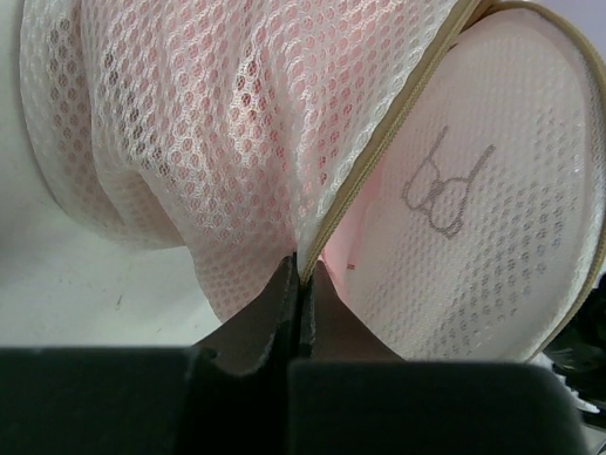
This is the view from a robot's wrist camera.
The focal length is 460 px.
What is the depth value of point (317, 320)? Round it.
Roughly 4 in.
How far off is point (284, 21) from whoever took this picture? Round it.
Roughly 5 in.
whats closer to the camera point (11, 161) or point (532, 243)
Point (532, 243).
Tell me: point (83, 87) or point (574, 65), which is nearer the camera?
Point (574, 65).
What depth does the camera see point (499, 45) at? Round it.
Roughly 5 in.
